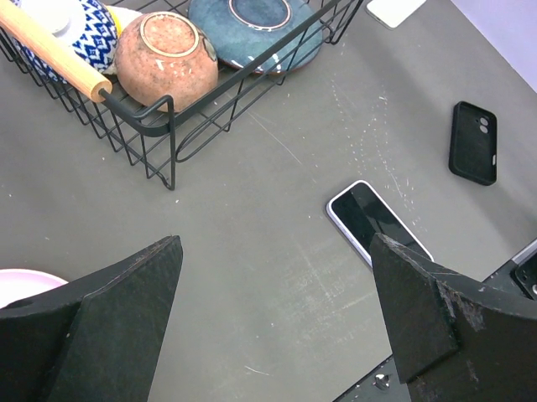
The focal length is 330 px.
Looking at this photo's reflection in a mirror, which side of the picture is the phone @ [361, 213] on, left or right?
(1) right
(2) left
(2)
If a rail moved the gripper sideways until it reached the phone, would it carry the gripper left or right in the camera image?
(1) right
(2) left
(1)
